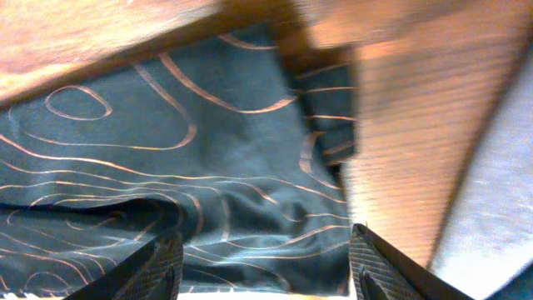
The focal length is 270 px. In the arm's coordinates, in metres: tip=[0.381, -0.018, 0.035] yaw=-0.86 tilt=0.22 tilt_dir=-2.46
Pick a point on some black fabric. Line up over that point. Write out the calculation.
Black fabric: at (181, 132)
Where the gripper would land: (264, 183)
Offset right in the image ≈ -0.032 m
Offset up in the image ≈ 0.027 m
Image right, in the arm's axes = (cos(yaw), sin(yaw)) = (cos(-0.86), sin(-0.86)) = (0.652, -0.758)
Image up, in the arm's axes = (-sin(yaw), cos(yaw)) = (0.758, 0.652)
Move = offset right × image right + offset up × image up = -0.032 × (0.652, -0.758) + 0.027 × (0.758, 0.652) = (0.000, 0.042) m
New position = tip + move = (0.381, -0.018) + (0.000, 0.042) = (0.381, 0.024) m
Length of the move = √(0.000² + 0.042²) = 0.042 m
Lined up already (within 0.02 m)? 0.042 ≥ 0.02, so no
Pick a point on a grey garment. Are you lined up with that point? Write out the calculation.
Grey garment: at (484, 253)
Where the gripper would land: (264, 183)
Offset right in the image ≈ 0.119 m
Offset up in the image ≈ -0.049 m
Image right, in the arm's axes = (cos(yaw), sin(yaw)) = (cos(-0.86), sin(-0.86)) = (0.652, -0.758)
Image up, in the arm's axes = (-sin(yaw), cos(yaw)) = (0.758, 0.652)
Move = offset right × image right + offset up × image up = 0.119 × (0.652, -0.758) + (-0.049) × (0.758, 0.652) = (0.040, -0.122) m
New position = tip + move = (0.381, -0.018) + (0.040, -0.122) = (0.421, -0.140) m
Length of the move = √(0.040² + (-0.122)²) = 0.128 m
Lined up (within 0.02 m)? 0.128 ≥ 0.02, so no
